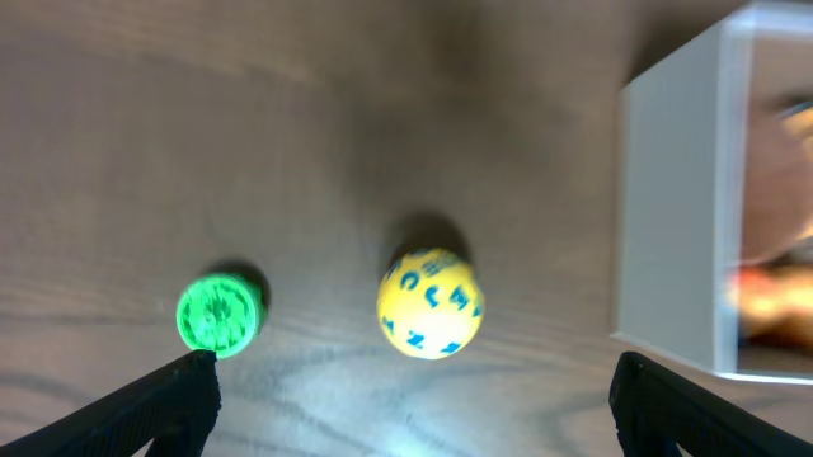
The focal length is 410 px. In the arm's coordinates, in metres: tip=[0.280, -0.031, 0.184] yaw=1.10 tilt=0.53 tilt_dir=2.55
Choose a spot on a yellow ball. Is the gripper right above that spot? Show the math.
Yellow ball: at (430, 296)
Spot straight below the gripper: (389, 304)
Offset right in the picture: about 0.023 m
Offset up in the picture: about 0.006 m
Picture right, in the arm's axes = (cos(yaw), sin(yaw)) = (cos(1.10), sin(1.10)) = (0.454, 0.891)
Picture up, in the arm's axes = (-sin(yaw), cos(yaw)) = (-0.891, 0.454)
Move = offset right * picture right + offset up * picture up = 0.023 * (0.454, 0.891) + 0.006 * (-0.891, 0.454) = (0.005, 0.023) m
Goal = tip + move = (0.280, -0.031) + (0.005, 0.023) = (0.285, -0.008) m
Distance to move = sqrt(0.005^2 + 0.023^2) = 0.024 m
Lined up (within 0.02 m)? 0.024 >= 0.02, so no
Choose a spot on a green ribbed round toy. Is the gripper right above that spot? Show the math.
Green ribbed round toy: at (221, 312)
Spot straight below the gripper: (389, 304)
Offset right in the picture: about -0.105 m
Offset up in the picture: about -0.009 m
Picture right, in the arm's axes = (cos(yaw), sin(yaw)) = (cos(1.10), sin(1.10)) = (0.454, 0.891)
Picture up, in the arm's axes = (-sin(yaw), cos(yaw)) = (-0.891, 0.454)
Move = offset right * picture right + offset up * picture up = -0.105 * (0.454, 0.891) + (-0.009) * (-0.891, 0.454) = (-0.040, -0.098) m
Goal = tip + move = (0.280, -0.031) + (-0.040, -0.098) = (0.240, -0.129) m
Distance to move = sqrt((-0.040)^2 + (-0.098)^2) = 0.106 m
Lined up (within 0.02 m)? 0.106 >= 0.02, so no
